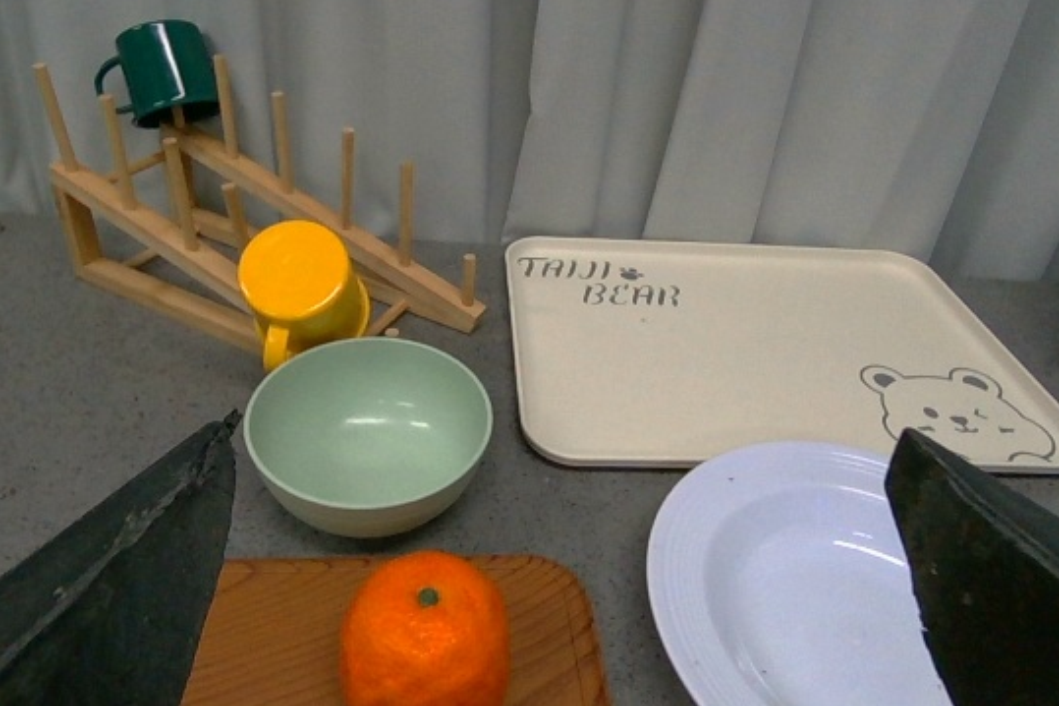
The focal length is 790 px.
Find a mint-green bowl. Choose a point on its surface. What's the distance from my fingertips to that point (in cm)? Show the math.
Where the fingertips would meet: at (561, 452), depth ≈ 10.2 cm
Mint-green bowl: at (368, 433), depth ≈ 48.9 cm
Forward = object depth - fingertip depth = 48.9 - 10.2 = 38.7 cm
Right of the fingertips ≈ -8.1 cm
Down from the fingertips ≈ 5.8 cm
Total distance = √(forward² + right² + down²) = √(38.7² + (-8.1)² + 5.8²) = 40.0 cm
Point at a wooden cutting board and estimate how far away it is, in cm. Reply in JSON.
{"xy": [262, 701], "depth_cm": 34.5}
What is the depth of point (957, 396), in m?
0.584
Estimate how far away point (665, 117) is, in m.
0.671
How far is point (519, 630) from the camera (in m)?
0.384
